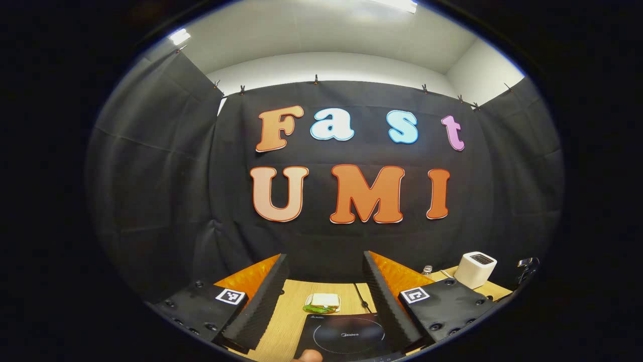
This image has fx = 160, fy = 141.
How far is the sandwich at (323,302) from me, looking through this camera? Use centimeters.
44.2 centimeters
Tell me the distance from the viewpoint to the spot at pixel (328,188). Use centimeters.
72.7 centimeters
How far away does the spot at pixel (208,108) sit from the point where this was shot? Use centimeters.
73.5 centimeters
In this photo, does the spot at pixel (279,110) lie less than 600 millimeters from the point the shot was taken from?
No
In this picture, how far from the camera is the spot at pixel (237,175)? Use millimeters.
816 millimeters
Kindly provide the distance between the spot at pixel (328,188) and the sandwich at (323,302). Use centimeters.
56.2 centimeters
